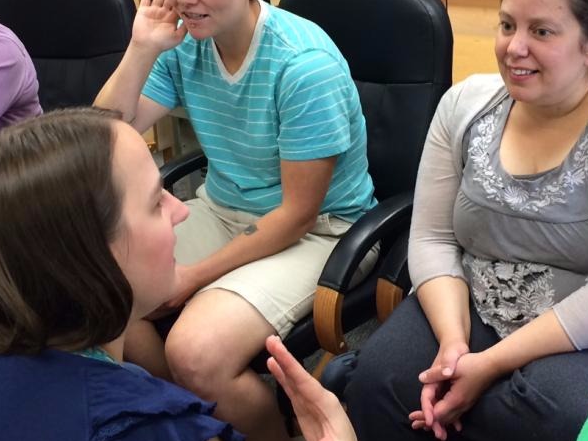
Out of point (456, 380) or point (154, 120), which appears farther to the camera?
point (154, 120)

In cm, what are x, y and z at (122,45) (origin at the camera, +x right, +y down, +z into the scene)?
(-48, -49, 252)

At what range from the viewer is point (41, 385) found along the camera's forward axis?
2.82 feet

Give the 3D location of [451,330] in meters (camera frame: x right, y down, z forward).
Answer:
(0.28, 0.19, 1.60)

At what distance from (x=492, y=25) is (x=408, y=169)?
1109 millimetres

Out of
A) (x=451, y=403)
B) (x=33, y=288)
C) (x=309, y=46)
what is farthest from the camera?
(x=309, y=46)

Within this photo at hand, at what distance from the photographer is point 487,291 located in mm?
1675

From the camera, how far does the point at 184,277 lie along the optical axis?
1.89 meters

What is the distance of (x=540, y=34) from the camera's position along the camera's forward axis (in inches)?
60.0

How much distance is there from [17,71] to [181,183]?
4.50ft

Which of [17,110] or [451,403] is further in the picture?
[17,110]

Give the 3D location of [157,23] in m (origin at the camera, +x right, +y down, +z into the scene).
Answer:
(-0.30, -0.44, 2.02)

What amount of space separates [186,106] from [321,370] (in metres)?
0.75

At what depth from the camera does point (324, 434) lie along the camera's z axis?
1053 millimetres

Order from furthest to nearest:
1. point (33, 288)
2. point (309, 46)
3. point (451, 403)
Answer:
1. point (309, 46)
2. point (451, 403)
3. point (33, 288)

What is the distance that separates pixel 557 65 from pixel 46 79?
1582 millimetres

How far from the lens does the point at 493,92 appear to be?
5.60 ft

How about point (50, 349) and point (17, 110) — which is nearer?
point (50, 349)

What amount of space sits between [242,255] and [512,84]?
672 mm

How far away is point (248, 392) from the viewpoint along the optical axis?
182 cm

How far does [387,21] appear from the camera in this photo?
6.69 ft

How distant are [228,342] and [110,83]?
0.71m

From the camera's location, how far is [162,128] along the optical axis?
3601 millimetres
